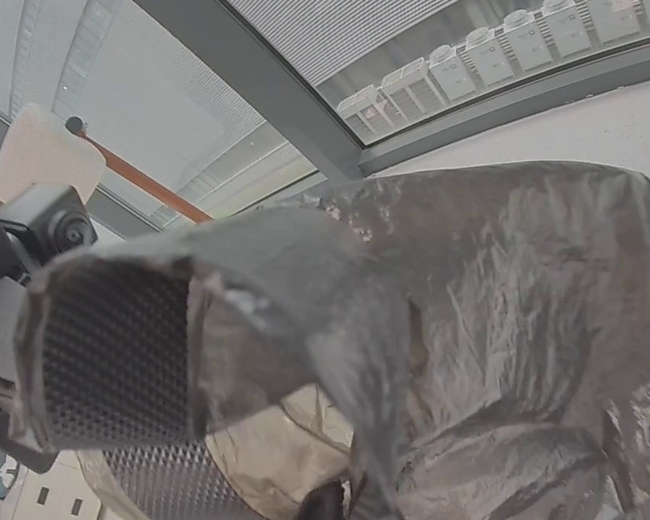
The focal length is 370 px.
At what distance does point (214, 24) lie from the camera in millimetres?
841

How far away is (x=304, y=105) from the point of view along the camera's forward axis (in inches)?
39.05

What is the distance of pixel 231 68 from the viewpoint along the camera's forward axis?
88.0 cm

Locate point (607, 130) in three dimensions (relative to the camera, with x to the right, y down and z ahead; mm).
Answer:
(527, -257, 580)

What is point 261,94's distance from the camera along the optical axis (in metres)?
0.925

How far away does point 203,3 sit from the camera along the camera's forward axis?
2.672 feet

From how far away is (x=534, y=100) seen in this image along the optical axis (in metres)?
0.715

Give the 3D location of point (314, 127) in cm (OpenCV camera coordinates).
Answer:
(-3.0, -36.2, 100.4)

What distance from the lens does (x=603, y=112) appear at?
0.606m

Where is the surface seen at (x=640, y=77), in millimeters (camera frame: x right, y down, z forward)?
(623, -385, 566)

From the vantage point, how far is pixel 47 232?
0.119 metres

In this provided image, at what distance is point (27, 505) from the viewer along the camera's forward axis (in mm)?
1074
